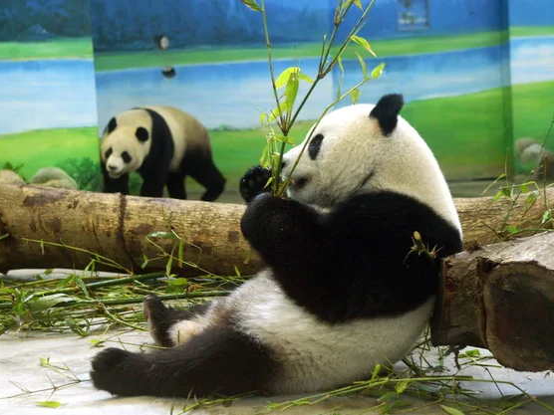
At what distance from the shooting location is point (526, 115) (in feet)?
22.7

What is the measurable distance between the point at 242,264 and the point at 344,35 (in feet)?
12.6

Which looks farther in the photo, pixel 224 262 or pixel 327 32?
pixel 327 32

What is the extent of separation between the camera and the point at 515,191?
18.3 feet

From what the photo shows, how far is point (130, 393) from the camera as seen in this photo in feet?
7.30

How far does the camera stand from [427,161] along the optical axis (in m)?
2.35

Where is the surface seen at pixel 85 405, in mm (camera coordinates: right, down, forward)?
(-628, 650, 2160)

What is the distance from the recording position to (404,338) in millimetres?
2235

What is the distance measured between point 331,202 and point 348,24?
483 cm

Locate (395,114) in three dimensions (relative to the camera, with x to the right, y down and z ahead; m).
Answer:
(0.42, -0.33, 2.35)

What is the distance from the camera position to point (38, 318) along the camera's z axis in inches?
128

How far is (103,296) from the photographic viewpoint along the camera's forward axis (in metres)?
3.57

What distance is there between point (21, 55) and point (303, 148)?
18.3ft

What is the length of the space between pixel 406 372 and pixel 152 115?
17.5 feet

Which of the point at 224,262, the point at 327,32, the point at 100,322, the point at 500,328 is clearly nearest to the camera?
the point at 500,328

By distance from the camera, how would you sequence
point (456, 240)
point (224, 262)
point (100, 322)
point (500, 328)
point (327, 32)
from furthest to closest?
point (327, 32), point (224, 262), point (100, 322), point (456, 240), point (500, 328)

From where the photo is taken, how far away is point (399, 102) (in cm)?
236

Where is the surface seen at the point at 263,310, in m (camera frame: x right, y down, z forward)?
(-0.05, 0.35, 2.22)

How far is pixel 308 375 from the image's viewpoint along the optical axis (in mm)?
2185

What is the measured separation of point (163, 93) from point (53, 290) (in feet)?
13.1

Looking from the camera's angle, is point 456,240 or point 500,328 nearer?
point 500,328

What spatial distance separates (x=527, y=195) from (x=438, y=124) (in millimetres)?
3593

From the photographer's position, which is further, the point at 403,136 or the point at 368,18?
the point at 368,18
